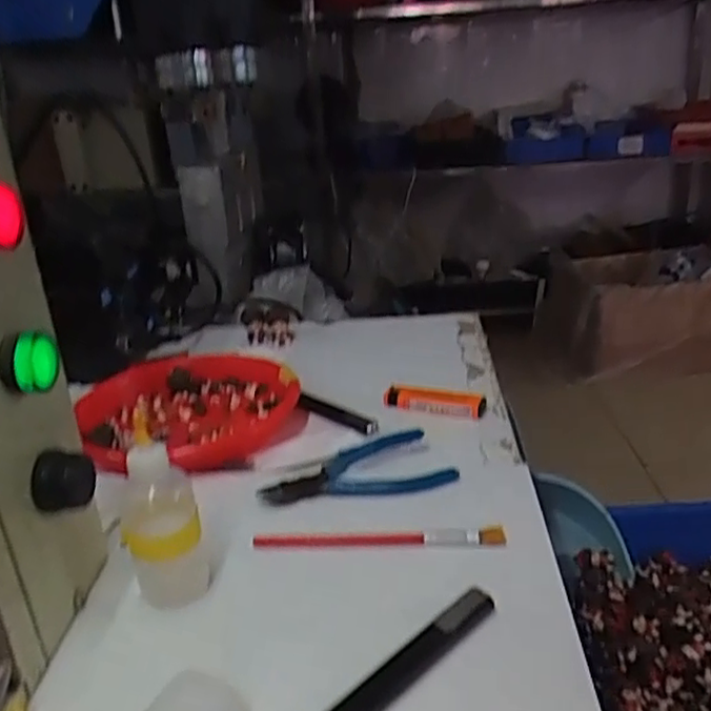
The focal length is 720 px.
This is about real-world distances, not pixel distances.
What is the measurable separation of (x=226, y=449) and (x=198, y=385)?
13.3 cm

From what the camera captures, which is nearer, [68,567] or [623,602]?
[68,567]

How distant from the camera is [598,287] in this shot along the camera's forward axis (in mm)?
2081

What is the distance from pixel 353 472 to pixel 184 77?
1.644 feet

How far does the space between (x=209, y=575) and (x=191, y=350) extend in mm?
310

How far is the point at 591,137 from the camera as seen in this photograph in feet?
6.742

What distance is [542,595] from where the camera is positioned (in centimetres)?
37.6

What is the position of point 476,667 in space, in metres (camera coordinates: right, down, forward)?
(0.056, 0.144, 0.333)

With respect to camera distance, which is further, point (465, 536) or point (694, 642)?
point (694, 642)

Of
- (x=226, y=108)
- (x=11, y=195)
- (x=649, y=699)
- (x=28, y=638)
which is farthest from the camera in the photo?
(x=226, y=108)

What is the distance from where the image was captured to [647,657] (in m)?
0.712

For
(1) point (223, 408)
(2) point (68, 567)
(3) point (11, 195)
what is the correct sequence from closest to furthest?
(3) point (11, 195), (2) point (68, 567), (1) point (223, 408)

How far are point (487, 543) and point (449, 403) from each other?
0.553 feet

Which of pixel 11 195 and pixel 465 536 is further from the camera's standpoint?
pixel 465 536

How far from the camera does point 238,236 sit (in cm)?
86.2

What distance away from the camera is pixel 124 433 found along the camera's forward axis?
550 mm

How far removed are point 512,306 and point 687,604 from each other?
6.232ft

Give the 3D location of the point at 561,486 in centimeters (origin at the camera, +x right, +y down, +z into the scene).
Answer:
(24.9, 15.9, 87.2)

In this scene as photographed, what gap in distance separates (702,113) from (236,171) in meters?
1.706

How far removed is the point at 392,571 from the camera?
406 millimetres

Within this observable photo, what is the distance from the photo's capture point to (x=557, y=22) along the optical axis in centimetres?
154.3

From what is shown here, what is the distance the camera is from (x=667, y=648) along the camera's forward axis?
2.381ft

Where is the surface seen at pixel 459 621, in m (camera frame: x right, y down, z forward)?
(0.051, 0.130, 0.351)
